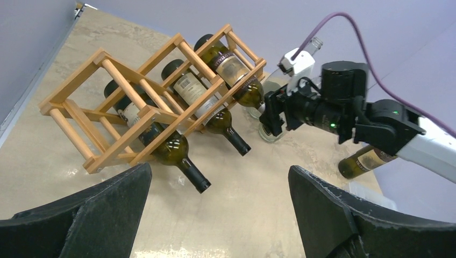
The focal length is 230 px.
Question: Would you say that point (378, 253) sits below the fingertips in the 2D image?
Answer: Yes.

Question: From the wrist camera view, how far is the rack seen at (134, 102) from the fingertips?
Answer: 22.3 centimetres.

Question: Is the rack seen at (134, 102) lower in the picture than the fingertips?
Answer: No.

